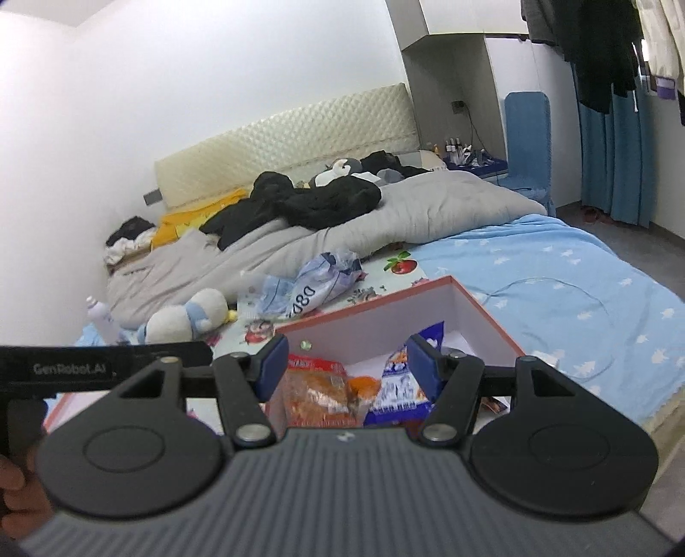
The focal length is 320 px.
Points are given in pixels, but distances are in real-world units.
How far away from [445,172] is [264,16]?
1670 mm

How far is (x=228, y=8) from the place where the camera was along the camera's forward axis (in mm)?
1546

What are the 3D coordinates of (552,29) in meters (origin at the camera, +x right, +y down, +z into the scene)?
(0.848, -0.976, 0.826)

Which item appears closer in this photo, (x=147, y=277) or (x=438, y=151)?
(x=147, y=277)

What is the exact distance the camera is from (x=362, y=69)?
1.844 m

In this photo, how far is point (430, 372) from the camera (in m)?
0.098

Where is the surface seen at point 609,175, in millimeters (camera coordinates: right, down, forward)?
(1770, -604, 1549)

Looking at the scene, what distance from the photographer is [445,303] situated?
517mm

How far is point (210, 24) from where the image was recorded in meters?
1.576

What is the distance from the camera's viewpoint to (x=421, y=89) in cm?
187.6

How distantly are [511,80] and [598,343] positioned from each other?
5.699 ft

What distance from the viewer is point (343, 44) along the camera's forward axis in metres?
1.758

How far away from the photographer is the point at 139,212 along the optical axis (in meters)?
2.054

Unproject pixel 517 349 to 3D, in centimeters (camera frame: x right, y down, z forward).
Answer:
(19.4, 9.7, 31.8)

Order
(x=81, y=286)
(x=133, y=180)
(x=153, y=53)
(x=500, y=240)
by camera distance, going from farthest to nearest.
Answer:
(x=133, y=180), (x=153, y=53), (x=81, y=286), (x=500, y=240)

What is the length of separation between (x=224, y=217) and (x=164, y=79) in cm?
138.5

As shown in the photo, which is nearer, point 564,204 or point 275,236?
point 275,236

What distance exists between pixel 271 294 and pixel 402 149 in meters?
1.584

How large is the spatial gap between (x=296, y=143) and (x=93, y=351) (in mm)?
2037

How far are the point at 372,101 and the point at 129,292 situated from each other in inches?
69.72

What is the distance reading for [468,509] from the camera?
1.39 inches

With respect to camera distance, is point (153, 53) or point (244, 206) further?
point (153, 53)

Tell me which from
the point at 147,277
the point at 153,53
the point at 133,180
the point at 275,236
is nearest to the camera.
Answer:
the point at 275,236
